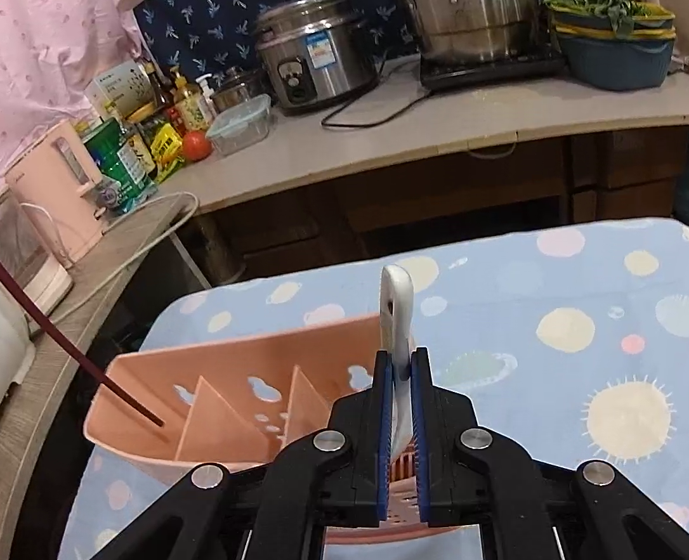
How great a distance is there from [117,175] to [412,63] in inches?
30.71

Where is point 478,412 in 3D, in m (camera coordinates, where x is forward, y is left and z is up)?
(0.255, -0.092, -0.095)

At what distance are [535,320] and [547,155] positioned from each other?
1.457 feet

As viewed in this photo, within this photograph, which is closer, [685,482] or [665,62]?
[685,482]

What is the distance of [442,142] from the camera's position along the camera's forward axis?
51.3 centimetres

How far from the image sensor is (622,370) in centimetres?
22.4

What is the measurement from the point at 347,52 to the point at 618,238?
2.211ft

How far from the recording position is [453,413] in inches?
3.21

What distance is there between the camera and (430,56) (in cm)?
67.3

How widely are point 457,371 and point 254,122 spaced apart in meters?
0.68

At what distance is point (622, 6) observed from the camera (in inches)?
14.30

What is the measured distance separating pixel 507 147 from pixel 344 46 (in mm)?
416

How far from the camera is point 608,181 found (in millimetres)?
596

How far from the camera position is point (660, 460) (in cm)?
16.7

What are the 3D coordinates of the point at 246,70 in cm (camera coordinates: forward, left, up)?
(105.8, 32.0, 63.2)

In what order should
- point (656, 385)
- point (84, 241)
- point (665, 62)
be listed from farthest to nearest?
point (84, 241), point (665, 62), point (656, 385)

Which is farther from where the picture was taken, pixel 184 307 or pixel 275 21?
pixel 275 21

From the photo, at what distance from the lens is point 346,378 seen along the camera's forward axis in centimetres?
18.4

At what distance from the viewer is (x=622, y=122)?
0.42m

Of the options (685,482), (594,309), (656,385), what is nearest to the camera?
(685,482)

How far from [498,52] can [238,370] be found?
692 mm

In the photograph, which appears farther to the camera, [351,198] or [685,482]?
[351,198]

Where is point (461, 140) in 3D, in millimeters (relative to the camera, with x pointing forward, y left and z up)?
(503, -158, 194)
